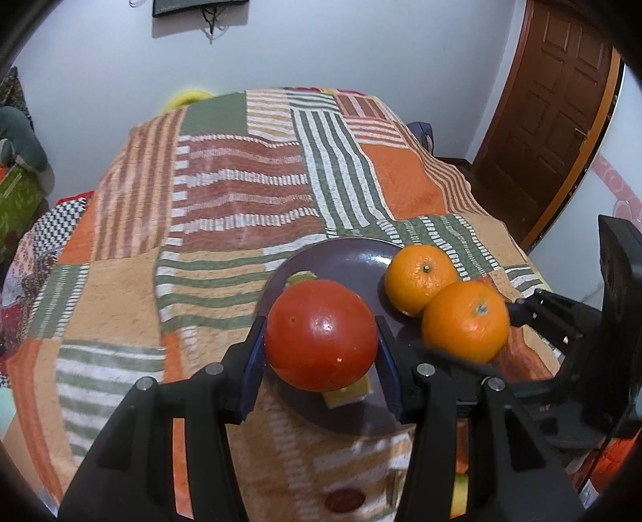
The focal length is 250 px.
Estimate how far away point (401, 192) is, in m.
0.35
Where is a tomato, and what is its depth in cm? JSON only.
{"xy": [322, 339], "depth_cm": 8.6}
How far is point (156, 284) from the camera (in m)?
0.21
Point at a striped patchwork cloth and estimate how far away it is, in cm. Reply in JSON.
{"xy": [219, 187], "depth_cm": 28.9}
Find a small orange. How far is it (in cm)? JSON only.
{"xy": [420, 270], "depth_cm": 19.3}
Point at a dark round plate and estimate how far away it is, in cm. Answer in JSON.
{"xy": [357, 263], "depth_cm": 24.6}
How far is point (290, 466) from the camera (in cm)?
12.8
